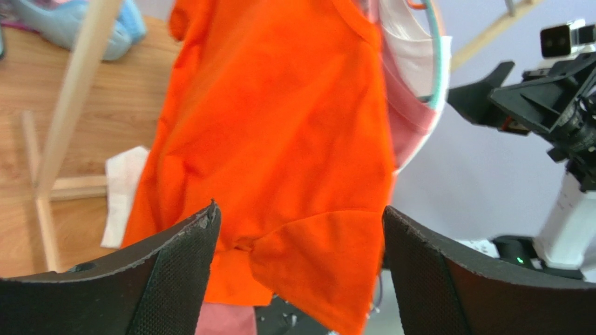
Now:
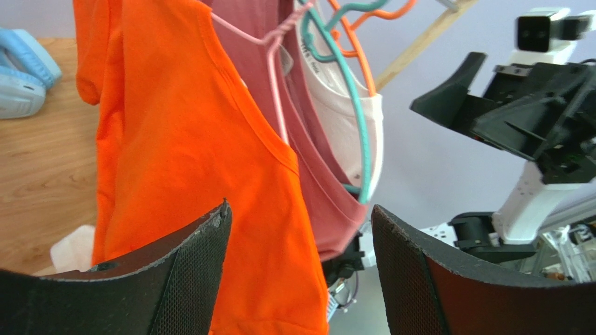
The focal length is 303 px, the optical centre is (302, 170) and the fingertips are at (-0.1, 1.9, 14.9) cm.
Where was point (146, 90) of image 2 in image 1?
[237, 10]
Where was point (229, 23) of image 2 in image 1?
out of view
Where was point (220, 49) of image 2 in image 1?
out of view
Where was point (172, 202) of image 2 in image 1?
[237, 106]
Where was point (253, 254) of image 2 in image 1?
[318, 143]
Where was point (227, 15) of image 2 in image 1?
out of view
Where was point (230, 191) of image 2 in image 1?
[301, 85]
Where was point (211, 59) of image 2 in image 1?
out of view
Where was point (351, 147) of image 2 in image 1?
[418, 83]
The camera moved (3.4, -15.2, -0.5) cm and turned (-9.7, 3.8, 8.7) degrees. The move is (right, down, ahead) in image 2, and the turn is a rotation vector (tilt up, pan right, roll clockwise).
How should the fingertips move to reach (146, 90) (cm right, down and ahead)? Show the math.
Match in image 1: (237, 10)
Lens distortion: small
With the camera's turn undone = (237, 10) rotated by (9.7, -3.8, -8.7) degrees = (176, -51)
Disparity in y = -51 - 90 = -141 px
Pixels from centre = -51 - 170 = -221 px
Depth = (focal length * move down - pixels from centre * move ahead) / disparity = (303 * (-15.2) - (-221) * (-0.5)) / (-141) = (-4605.6 - 110.5) / (-141) = -4716.1 / (-141) = 33.4 cm
Right of the camera: about -17.2 cm
Down from the camera: about -9.0 cm
From the fingertips = (right, down, depth) - fingertips = (-17.2, -9.0, 33.4) - (-0.1, 1.9, 14.9) = (-17.1, -10.9, 18.5) cm
Between the fingers? no
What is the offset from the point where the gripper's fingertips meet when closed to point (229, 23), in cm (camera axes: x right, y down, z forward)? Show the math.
Match in image 1: out of view, so can't triangulate
Estimated depth: about 30.6 cm
Right of the camera = (x - centre x) * depth / focal length = (229 - 302) * 30.6 / 303 = -7.4 cm
Down from the camera = (y - centre y) * depth / focal length = (23 - 170) * 30.6 / 303 = -14.8 cm
From the fingertips = (right, down, depth) - fingertips = (-7.4, -14.8, 30.6) - (-0.1, 1.9, 14.9) = (-7.3, -16.7, 15.7) cm
Between the fingers? no
